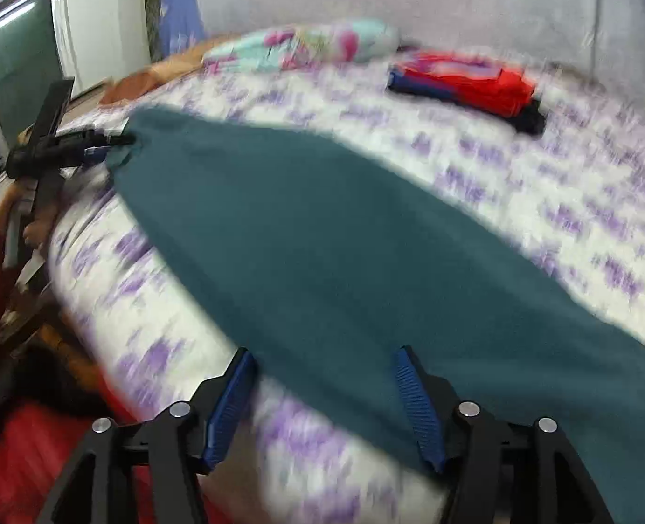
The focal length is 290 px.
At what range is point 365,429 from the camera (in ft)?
0.321

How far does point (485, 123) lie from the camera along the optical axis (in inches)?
13.25

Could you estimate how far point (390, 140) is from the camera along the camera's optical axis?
280 millimetres

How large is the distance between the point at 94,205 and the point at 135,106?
50.0 cm

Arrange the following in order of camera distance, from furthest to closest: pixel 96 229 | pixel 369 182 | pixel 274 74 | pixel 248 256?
pixel 274 74
pixel 96 229
pixel 369 182
pixel 248 256

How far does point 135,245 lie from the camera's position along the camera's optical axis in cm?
18.6

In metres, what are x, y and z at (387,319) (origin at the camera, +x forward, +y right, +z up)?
(0.129, 0.030, -0.026)

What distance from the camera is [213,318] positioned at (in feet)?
0.450

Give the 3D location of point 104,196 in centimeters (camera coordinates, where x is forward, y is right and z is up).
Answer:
(24.8, -24.4, 7.8)

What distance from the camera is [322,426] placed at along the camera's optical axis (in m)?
0.101

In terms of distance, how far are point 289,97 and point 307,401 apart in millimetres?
463

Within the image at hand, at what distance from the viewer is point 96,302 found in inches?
6.38

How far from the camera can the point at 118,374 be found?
12.6 cm

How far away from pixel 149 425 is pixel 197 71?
3.222ft

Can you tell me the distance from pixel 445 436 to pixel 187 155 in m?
0.289

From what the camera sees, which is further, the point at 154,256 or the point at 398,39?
the point at 398,39

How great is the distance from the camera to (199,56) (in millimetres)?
729

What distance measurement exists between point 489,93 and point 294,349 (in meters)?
0.448

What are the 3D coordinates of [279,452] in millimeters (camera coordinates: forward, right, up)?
(94, -17, -75)

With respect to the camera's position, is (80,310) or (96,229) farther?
(96,229)

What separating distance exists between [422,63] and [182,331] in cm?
55.7

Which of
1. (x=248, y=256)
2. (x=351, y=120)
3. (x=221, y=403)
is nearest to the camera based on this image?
(x=221, y=403)
